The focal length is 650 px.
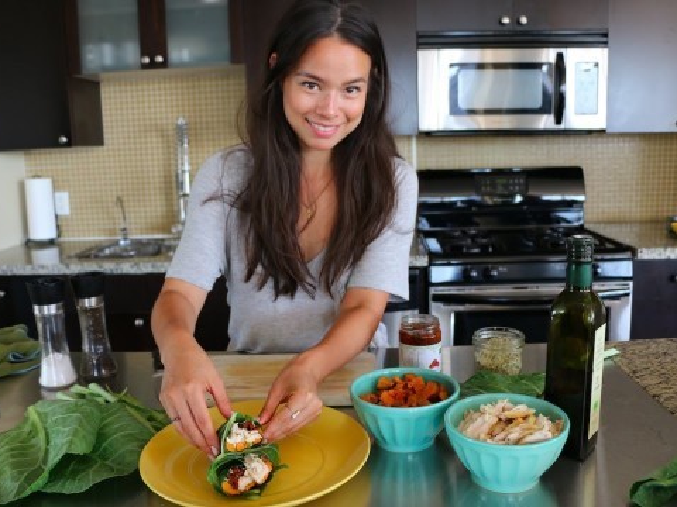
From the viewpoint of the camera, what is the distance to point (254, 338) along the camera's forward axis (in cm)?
141

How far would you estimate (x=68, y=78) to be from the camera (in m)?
2.70

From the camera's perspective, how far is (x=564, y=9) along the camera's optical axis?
254 centimetres

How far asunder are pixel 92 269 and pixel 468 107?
161 centimetres

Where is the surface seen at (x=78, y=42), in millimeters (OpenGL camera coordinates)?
(-1060, 859, -2653)

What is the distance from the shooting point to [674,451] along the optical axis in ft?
2.84

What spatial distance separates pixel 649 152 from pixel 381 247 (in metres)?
2.15

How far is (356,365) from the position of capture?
1.17 meters

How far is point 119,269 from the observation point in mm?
2459

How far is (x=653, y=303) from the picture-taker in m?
2.44

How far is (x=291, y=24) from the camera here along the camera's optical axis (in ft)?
4.13

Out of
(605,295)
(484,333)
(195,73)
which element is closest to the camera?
(484,333)

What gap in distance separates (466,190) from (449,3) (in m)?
0.81

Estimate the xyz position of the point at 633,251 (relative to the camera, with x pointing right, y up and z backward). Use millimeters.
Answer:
(1093, 8, -2404)

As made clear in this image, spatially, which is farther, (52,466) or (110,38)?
(110,38)

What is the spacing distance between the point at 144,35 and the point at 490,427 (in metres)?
2.35

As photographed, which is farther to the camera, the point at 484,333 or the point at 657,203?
the point at 657,203

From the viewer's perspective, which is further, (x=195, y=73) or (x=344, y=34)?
(x=195, y=73)

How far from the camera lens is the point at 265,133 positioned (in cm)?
141

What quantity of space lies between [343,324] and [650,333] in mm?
1743

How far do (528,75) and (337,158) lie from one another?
4.77ft

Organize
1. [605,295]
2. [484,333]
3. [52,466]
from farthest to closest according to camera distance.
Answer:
[605,295] → [484,333] → [52,466]

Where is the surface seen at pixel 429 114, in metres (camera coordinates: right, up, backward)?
(0.37, 0.56, -2.64)
